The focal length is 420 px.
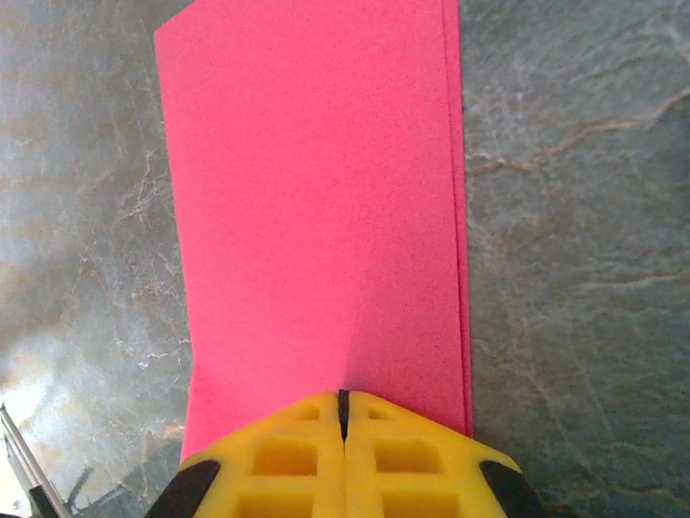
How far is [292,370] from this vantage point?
0.104 meters

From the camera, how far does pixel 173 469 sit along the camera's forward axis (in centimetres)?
17.7

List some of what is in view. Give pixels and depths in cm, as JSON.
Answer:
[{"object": "grey marbled worktop", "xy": [571, 271], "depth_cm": 5.9}]

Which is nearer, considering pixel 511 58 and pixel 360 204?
pixel 511 58

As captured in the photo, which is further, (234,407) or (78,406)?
(78,406)

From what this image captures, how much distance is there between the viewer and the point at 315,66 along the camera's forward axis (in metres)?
0.085

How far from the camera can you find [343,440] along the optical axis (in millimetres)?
72

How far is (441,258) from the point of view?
0.237 ft

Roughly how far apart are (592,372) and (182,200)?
0.117 m

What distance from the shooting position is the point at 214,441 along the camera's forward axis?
0.140 metres

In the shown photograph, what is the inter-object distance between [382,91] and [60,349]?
0.994 ft

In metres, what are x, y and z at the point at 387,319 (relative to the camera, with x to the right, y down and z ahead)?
(0.007, 0.012, 0.082)

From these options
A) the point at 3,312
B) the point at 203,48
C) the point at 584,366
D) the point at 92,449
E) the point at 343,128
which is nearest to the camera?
the point at 584,366

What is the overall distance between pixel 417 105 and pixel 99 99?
150 millimetres

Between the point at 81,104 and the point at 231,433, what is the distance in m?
0.153

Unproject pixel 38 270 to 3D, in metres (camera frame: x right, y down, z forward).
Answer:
(-0.215, 0.010, 0.289)

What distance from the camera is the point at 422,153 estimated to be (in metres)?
0.072

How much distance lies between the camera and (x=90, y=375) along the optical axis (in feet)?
0.796
